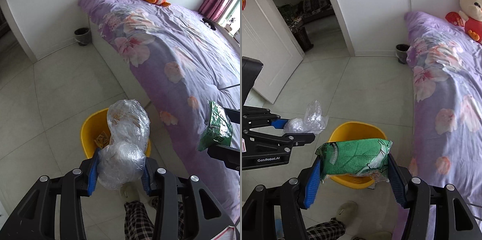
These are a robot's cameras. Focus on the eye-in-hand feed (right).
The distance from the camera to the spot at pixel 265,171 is 80.9 centimeters.
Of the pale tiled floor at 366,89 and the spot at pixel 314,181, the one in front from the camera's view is the spot at pixel 314,181.
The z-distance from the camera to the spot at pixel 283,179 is 75.6 centimeters.
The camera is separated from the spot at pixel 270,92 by 112.8 centimeters.
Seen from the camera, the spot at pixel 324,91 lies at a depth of 108.5 centimeters.
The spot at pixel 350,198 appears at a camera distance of 64.3 centimeters.
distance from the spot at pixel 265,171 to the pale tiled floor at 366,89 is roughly 117.5 centimeters
